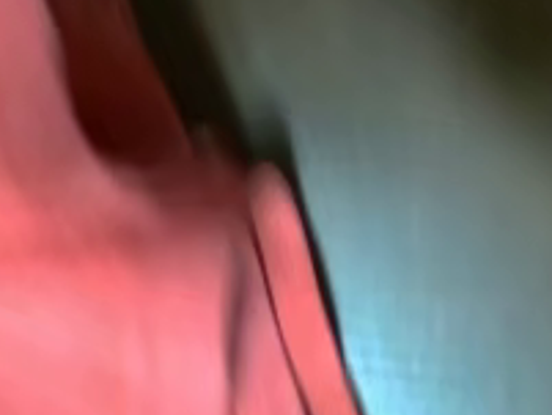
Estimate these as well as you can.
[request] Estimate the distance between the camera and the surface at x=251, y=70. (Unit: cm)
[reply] 15.3
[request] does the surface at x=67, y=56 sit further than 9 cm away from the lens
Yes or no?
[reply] Yes
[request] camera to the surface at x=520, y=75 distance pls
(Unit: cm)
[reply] 14.8
